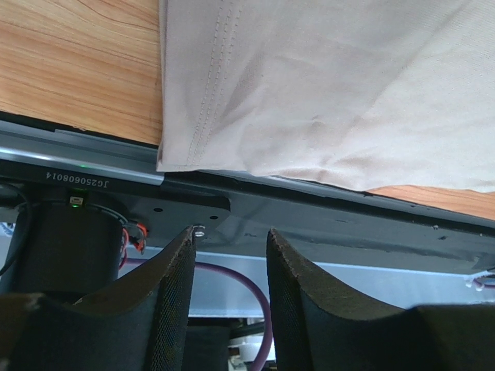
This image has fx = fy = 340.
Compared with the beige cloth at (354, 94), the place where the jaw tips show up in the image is lower.
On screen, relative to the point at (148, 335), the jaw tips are higher.
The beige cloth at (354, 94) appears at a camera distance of 151 mm.
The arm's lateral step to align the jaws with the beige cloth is 56 mm to the right.
